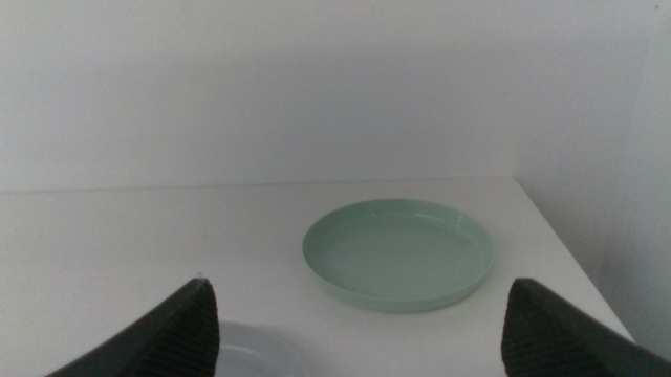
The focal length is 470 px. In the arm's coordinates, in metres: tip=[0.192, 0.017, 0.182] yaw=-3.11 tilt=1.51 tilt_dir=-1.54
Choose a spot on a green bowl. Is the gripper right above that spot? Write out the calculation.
Green bowl: pixel (398, 251)
Spot straight below the gripper: below the image
Error right in the image ≈ 0.054 m
Error up in the image ≈ 0.328 m
Image right, in the arm's axes = (cos(yaw), sin(yaw)) = (cos(-3.11), sin(-3.11)) = (-1.000, -0.032)
Image up, in the arm's axes = (-sin(yaw), cos(yaw)) = (0.032, -1.000)
Move = error right * image right + error up * image up = 0.054 * (-1.000, -0.032) + 0.328 * (0.032, -1.000) = (-0.044, -0.330) m
Target = tip + move = (0.192, 0.017) + (-0.044, -0.330) = (0.148, -0.313) m
Distance to move = sqrt((-0.044)^2 + (-0.330)^2) = 0.333 m
Lined up (within 0.02 m)? 0.333 >= 0.02, so no
